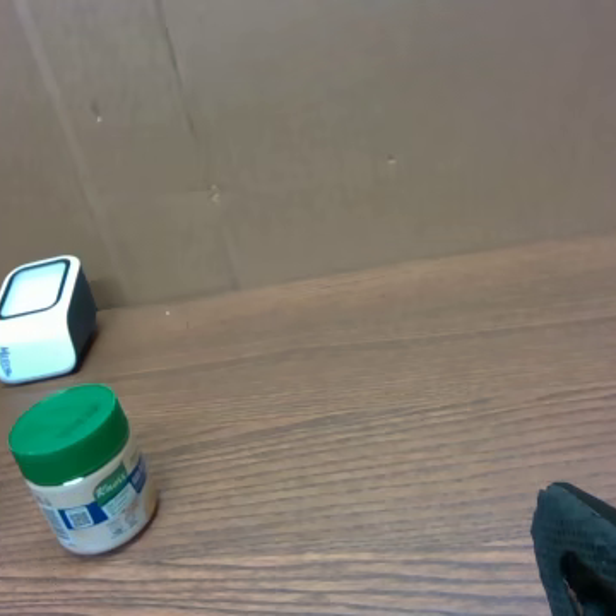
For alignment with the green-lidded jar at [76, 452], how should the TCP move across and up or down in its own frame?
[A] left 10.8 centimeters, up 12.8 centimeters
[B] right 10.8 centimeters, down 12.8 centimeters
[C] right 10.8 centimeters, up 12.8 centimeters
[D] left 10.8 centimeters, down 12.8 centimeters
[D]

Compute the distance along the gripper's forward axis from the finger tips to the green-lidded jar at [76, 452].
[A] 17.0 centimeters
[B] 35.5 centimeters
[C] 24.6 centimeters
[A]

